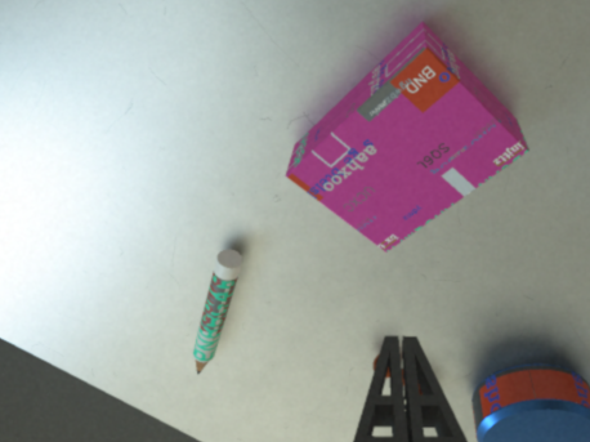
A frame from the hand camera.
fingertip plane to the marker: 12.7cm.
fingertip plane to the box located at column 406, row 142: 10.7cm.
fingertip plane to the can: 9.7cm.
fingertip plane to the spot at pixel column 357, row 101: 11.7cm.
